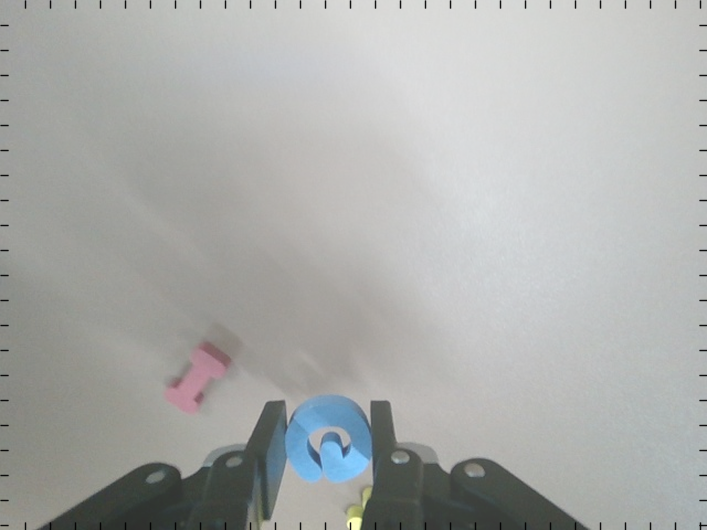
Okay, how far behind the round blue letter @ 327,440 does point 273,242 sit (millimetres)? 27mm
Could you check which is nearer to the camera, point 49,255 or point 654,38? point 654,38
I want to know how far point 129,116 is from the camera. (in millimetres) 165mm
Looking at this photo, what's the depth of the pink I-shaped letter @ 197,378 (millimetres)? 183mm
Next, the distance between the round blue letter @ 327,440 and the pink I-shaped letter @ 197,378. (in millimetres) 69mm
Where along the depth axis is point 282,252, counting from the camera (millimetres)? 176mm
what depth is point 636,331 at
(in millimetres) 179mm
